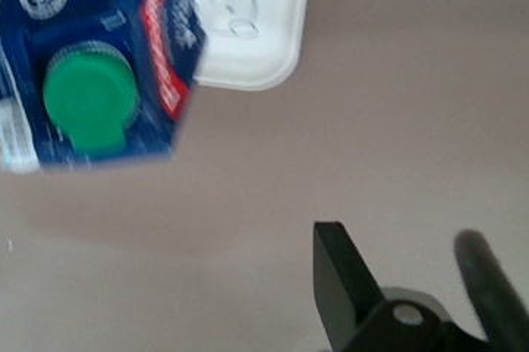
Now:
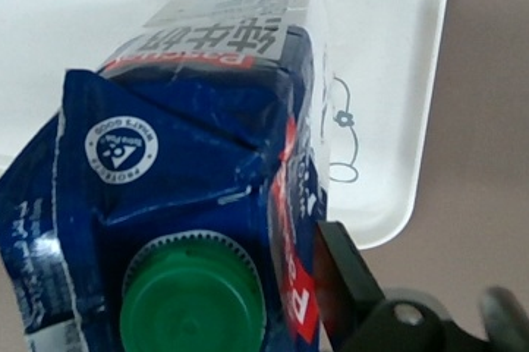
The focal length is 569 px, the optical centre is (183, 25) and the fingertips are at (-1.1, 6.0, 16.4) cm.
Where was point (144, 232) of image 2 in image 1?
[57, 43]
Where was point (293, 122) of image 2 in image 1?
out of view
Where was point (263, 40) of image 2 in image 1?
out of view
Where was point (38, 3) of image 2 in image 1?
out of view
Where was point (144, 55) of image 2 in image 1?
out of view
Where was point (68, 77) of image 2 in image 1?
out of view
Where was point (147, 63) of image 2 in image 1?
out of view
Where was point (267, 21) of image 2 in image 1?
out of view
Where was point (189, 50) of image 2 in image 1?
out of view
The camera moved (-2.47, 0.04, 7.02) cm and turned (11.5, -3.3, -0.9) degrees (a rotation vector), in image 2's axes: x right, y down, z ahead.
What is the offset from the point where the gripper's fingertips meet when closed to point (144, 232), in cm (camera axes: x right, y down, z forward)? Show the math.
Same point in image 1: (57, 43)
Lens distortion: small
With the camera's turn undone = (57, 43) rotated by (-11.5, 3.3, 0.9) degrees = (87, 157)
Shift in y = 157 - 232 = -75 px
Pixels from centre = 157 - 25 = 132 px
Depth = (focal length · move down - pixels from centre · move ahead) / shift = (569 · 0.04 - 132 · 7.02) / (-75) = (22.76 - 926.64) / (-75) = -903.88 / (-75) = 12.1 cm
Right of the camera = (x - centre x) · depth / focal length = (144 - 183) · 12.1 / 569 = -0.8 cm
Down from the camera = (y - centre y) · depth / focal length = (232 - 25) · 12.1 / 569 = 4.4 cm
Offset = (right, down, depth) - fingertips = (-0.8, 4.4, 12.1) - (-1.1, 6.0, 16.4) = (0.3, -1.6, -4.3) cm
Would closing now pinch that exact spot? no
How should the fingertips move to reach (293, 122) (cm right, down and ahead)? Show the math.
Same point in image 1: out of view, so can't triangulate
Depth by eye ≈ 15.0 cm
Right of the camera = (x - centre x) · depth / focal length = (293 - 183) · 15.0 / 569 = 2.9 cm
Down from the camera = (y - centre y) · depth / focal length = (122 - 25) · 15.0 / 569 = 2.6 cm
Offset = (right, down, depth) - fingertips = (2.9, 2.6, 15.0) - (-1.1, 6.0, 16.4) = (4.0, -3.4, -1.4) cm
Would closing now pinch that exact spot? no
